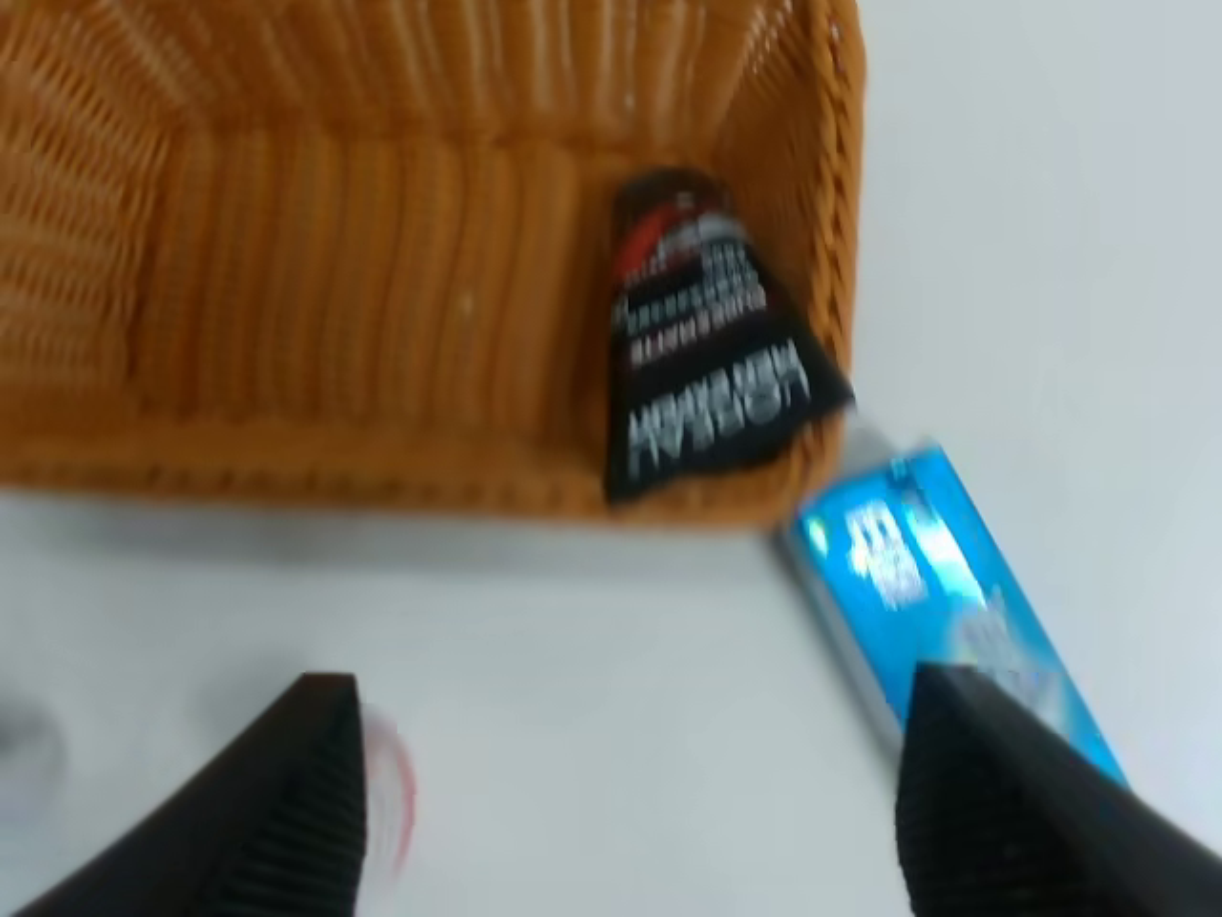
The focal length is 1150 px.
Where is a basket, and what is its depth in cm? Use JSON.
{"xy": [308, 228], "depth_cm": 44.3}
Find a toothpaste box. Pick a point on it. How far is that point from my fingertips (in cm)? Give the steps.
Where the fingertips would meet: pixel (651, 760), depth ≈ 12.0 cm
Toothpaste box: pixel (909, 581), depth ≈ 37.1 cm
Ahead = object depth − fingertip depth = 37.1 − 12.0 = 25.1 cm
Right of the fingertips ≈ 9.3 cm
Down from the fingertips ≈ 0.7 cm
Distance = √(ahead² + right² + down²) = √(25.1² + 9.3² + 0.7²) = 26.8 cm
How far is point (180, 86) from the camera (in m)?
0.44
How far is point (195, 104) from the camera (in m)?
0.44
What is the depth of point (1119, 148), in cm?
43.0
